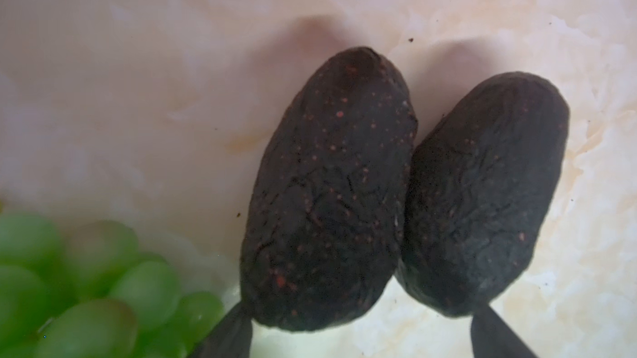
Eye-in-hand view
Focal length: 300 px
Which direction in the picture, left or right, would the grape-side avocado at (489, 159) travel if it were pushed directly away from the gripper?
right
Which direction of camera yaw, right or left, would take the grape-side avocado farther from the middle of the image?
left
